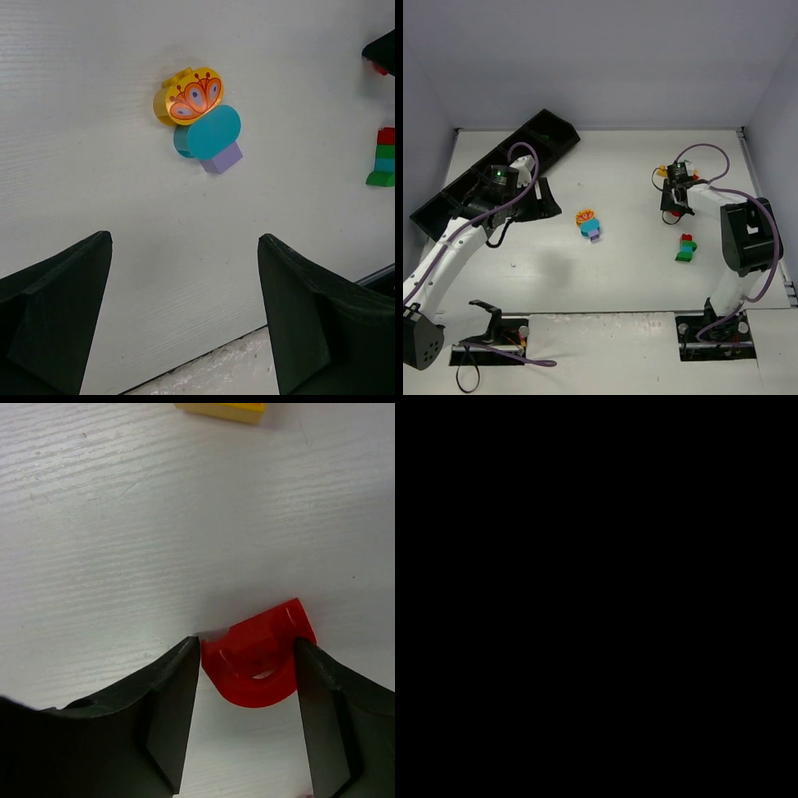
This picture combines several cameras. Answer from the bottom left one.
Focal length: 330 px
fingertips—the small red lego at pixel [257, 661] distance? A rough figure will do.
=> Roughly 1 centimeter.
